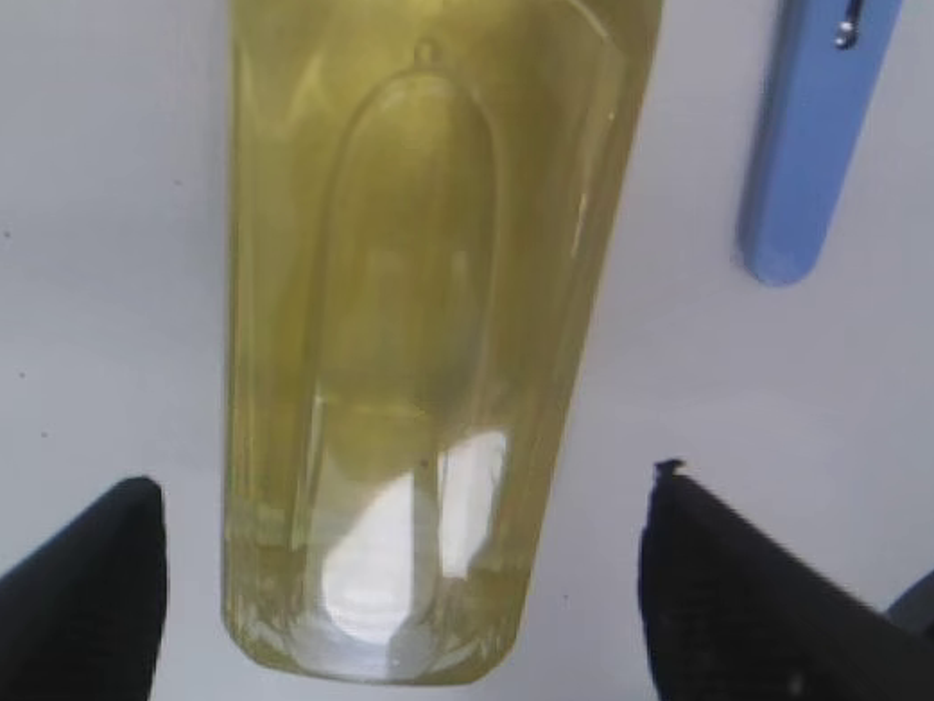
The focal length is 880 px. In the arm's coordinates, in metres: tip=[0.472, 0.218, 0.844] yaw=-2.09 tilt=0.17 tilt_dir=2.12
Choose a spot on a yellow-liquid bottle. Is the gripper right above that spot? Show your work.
Yellow-liquid bottle: pixel (443, 60)
Going straight down, the gripper lands at: (413, 428)
Gap right in the picture ≈ 0.003 m
Gap up in the picture ≈ 0.058 m
Picture right, in the arm's axes = (cos(yaw), sin(yaw)) = (cos(-2.09), sin(-2.09)) = (-0.496, -0.868)
Picture up, in the arm's axes = (-sin(yaw), cos(yaw)) = (0.868, -0.496)
Move = gap right × picture right + gap up × picture up = 0.003 × (-0.496, -0.868) + 0.058 × (0.868, -0.496) = (0.049, -0.031) m
Target = tip + move = (0.472, 0.218) + (0.049, -0.031) = (0.521, 0.187) m
Length of the move = √(0.049² + (-0.031)²) = 0.058 m
Lined up (within 0.02 m)? 0.058 ≥ 0.02, so no
